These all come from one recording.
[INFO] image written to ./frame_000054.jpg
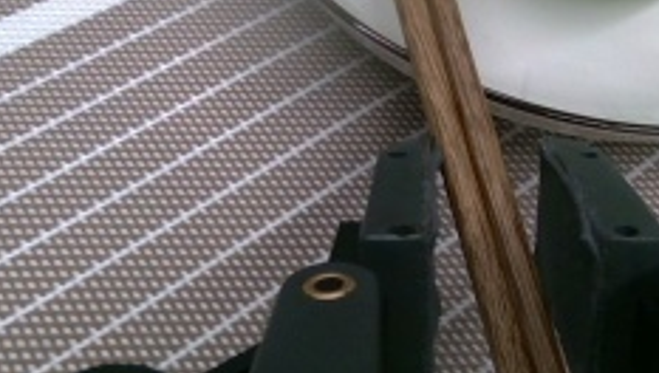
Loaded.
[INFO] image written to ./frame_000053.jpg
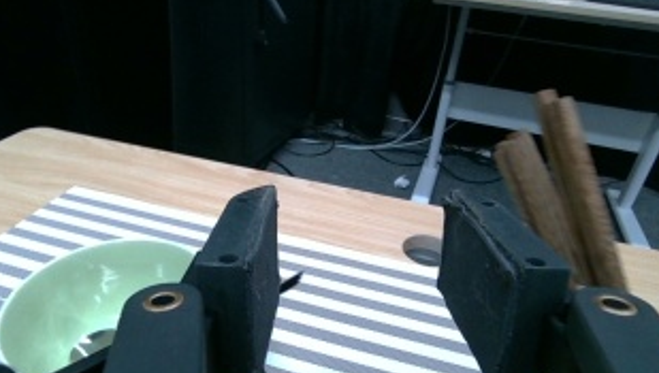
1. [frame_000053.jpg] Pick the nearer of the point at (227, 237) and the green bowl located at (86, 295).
The point at (227, 237).
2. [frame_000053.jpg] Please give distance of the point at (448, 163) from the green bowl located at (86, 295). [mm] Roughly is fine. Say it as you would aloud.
One thousand eight hundred sixty-four millimetres.
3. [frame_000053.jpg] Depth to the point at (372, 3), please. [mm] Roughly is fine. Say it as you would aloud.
One thousand nine hundred seventeen millimetres.
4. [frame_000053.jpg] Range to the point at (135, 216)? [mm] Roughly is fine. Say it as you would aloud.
Four hundred sixty-four millimetres.
